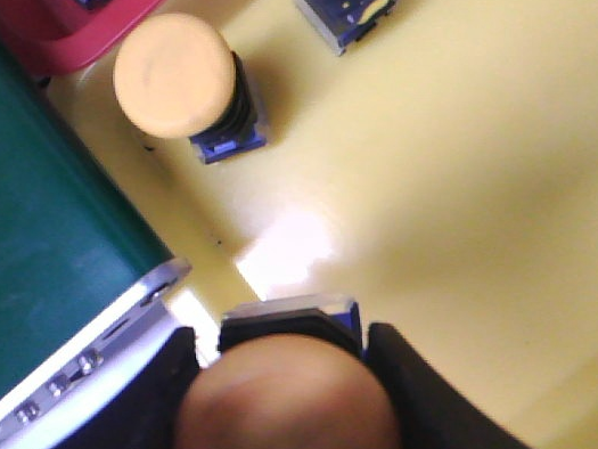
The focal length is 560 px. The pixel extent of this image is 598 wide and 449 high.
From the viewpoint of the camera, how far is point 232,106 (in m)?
0.202

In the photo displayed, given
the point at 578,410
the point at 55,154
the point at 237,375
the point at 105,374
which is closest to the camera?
the point at 237,375

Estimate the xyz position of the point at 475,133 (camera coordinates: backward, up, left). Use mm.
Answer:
(-235, 38, -73)

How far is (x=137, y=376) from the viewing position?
0.092m

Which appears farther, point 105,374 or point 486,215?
point 105,374

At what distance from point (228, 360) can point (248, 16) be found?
19.3cm

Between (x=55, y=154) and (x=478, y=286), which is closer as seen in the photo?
(x=55, y=154)

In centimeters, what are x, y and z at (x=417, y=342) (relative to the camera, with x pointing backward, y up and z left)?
(-23.7, -4.9, -4.9)

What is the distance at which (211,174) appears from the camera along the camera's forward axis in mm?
248

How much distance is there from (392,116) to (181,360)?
169mm

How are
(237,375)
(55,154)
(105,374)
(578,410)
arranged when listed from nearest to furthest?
(237,375)
(55,154)
(578,410)
(105,374)

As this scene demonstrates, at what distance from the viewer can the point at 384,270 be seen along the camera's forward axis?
23.9 cm

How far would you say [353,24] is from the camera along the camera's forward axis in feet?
0.675

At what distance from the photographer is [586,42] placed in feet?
0.756

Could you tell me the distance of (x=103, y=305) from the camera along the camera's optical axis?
18.2 cm

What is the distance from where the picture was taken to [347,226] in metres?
0.241

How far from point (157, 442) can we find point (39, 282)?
0.124 metres

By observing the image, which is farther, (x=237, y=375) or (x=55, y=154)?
(x=55, y=154)

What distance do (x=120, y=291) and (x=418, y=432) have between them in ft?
0.407

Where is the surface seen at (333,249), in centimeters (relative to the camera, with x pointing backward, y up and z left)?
(-24.2, -1.1, -1.5)

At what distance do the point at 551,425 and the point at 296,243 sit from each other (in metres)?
0.125

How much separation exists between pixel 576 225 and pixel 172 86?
6.54 inches

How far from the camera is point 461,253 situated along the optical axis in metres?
0.235
